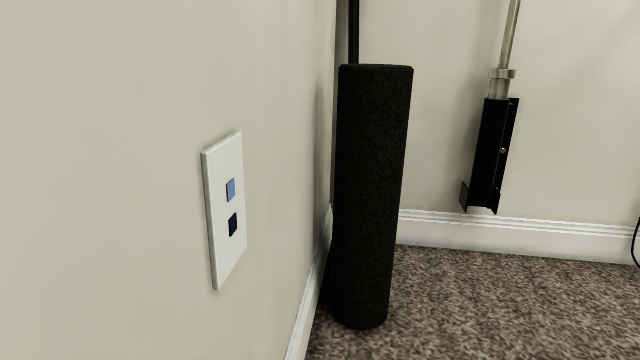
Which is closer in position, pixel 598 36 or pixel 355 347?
pixel 355 347

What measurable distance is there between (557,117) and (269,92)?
100.4cm

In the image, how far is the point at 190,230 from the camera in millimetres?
258

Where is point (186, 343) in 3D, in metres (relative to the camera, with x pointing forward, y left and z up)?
(0.264, 0.097, -0.119)

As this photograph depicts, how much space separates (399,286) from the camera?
3.434ft

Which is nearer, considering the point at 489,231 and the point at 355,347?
the point at 355,347

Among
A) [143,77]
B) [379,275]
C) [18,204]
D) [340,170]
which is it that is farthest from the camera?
[379,275]

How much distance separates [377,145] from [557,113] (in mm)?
701

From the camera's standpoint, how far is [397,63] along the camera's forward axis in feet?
3.579

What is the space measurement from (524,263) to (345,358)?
723mm

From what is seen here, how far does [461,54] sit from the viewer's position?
3.471 feet

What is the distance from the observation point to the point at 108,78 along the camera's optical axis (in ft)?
0.550

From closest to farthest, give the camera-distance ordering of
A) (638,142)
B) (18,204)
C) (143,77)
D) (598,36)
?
1. (18,204)
2. (143,77)
3. (598,36)
4. (638,142)

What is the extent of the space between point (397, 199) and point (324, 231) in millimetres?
373

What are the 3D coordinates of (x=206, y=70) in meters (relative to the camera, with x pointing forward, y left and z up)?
(0.265, 0.083, 0.080)

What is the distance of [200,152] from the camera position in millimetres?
265

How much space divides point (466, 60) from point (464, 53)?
21mm

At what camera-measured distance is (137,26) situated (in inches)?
7.30

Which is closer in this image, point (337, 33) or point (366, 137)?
point (366, 137)

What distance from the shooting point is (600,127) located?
3.515 ft

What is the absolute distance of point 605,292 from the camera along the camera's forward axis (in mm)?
1043

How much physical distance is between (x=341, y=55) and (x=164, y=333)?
1008 millimetres

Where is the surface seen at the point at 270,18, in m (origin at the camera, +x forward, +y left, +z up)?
(0.416, 0.057, 0.185)
